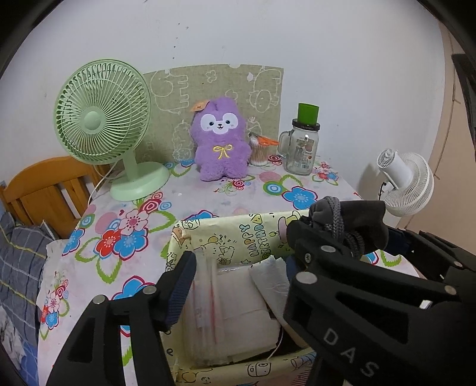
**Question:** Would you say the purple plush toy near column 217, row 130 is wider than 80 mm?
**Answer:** Yes.

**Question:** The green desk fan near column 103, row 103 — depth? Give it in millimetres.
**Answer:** Maybe 204 mm.

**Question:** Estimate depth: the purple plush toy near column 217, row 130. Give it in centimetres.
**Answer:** Close to 39.6 cm.

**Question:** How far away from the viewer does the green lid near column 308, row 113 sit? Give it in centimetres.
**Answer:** The camera is 36.8 cm from the green lid near column 308, row 113.

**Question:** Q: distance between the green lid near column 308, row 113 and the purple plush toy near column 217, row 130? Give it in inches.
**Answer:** 8.6 in or so.

